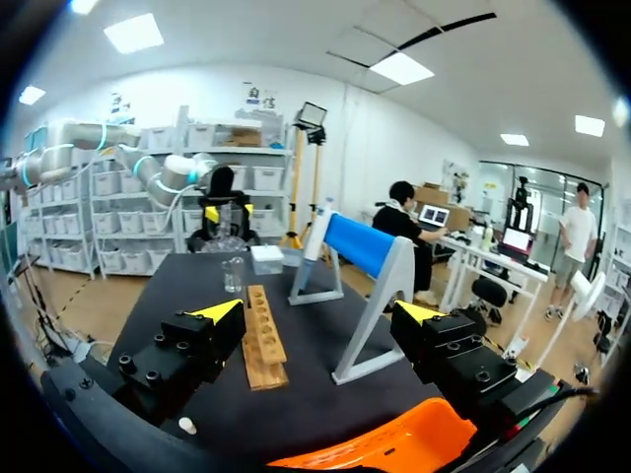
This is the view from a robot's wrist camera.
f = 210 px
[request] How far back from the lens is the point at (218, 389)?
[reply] 24.6 cm
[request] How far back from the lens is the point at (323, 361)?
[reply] 35.7 cm
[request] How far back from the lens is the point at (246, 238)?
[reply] 176.5 cm
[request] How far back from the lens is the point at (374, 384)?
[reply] 29.4 cm
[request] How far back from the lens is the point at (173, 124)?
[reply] 177.5 cm
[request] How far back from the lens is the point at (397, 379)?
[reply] 30.0 cm
